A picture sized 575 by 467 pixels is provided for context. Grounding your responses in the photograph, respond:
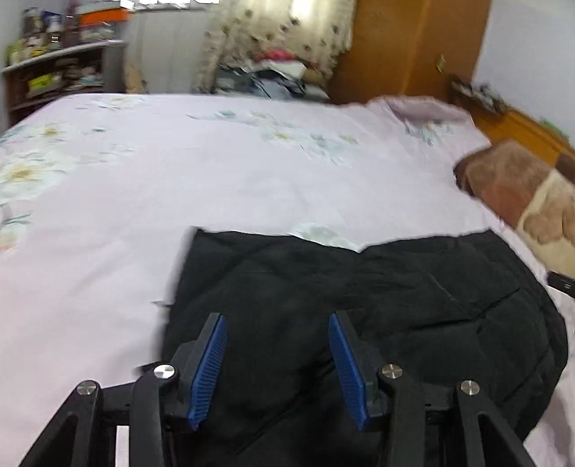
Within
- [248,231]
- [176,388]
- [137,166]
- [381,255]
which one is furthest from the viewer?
[137,166]

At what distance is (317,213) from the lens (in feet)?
1.369

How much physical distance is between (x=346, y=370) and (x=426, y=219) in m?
0.484

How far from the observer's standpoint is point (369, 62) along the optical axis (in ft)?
4.452

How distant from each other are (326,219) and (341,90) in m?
1.581

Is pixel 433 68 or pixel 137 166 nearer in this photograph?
pixel 137 166

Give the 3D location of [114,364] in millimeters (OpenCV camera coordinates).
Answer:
(-141, 106, 172)

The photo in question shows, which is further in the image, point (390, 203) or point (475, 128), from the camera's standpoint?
point (475, 128)

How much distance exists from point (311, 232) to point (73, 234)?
31.3 centimetres

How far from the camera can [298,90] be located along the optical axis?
55.94 inches

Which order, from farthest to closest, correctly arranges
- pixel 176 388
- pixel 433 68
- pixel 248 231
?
pixel 433 68, pixel 248 231, pixel 176 388

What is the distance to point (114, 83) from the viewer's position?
3.669 ft

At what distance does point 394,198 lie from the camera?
0.526 m

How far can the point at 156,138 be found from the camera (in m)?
0.505

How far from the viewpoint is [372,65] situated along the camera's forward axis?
1339 millimetres

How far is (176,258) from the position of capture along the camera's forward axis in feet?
0.920

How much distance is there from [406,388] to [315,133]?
0.748m

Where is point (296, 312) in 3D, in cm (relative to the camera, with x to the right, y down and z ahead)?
(0.6, 5.2, 17.8)

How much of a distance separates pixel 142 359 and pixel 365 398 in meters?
0.194

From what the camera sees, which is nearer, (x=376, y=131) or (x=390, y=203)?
(x=390, y=203)

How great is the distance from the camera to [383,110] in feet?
3.824

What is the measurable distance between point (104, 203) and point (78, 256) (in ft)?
0.333

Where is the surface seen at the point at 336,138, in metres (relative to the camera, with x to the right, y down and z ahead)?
(0.142, -0.275, 0.752)
